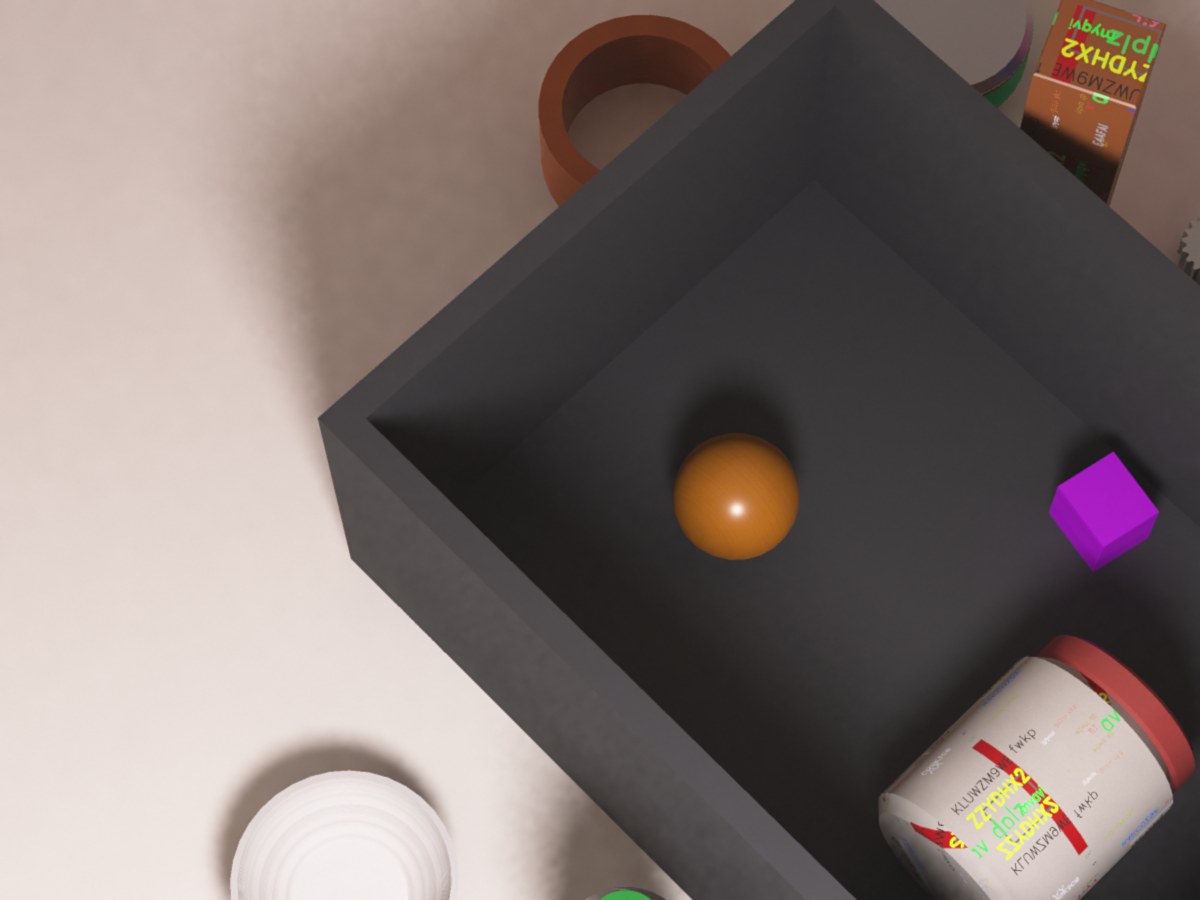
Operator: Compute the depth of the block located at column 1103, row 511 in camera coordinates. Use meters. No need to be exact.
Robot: It's 1.5 m away.
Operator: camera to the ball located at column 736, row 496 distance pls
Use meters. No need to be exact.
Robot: It's roughly 1.4 m from the lens.
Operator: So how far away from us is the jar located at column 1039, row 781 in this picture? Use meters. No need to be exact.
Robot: Depth: 1.3 m.
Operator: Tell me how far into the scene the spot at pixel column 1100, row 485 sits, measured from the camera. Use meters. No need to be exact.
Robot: Close to 1.5 m.
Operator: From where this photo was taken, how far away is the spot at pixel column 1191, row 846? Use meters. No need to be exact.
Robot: 1.4 m, roughly.
